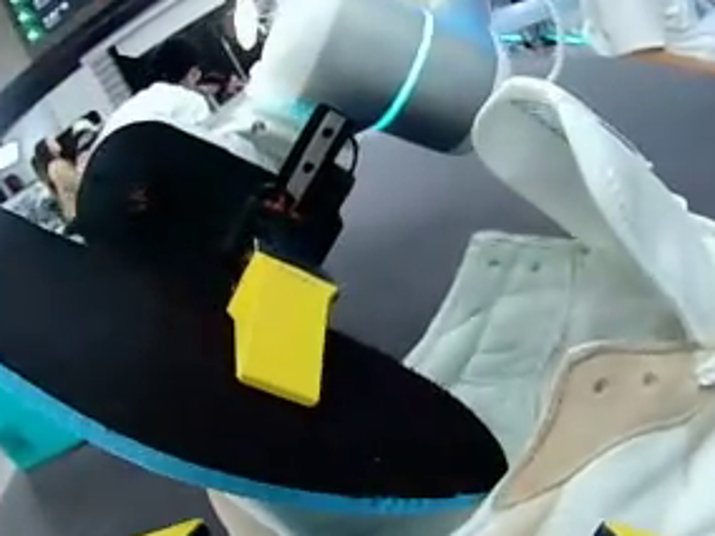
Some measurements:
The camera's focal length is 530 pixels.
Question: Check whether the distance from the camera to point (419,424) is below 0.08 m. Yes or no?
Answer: no

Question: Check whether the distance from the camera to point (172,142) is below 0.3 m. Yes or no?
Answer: yes

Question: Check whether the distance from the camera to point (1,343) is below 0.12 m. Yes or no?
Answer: yes

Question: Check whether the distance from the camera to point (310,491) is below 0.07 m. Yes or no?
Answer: no

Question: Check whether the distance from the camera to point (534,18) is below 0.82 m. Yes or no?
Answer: no

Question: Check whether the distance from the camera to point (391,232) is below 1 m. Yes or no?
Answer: yes

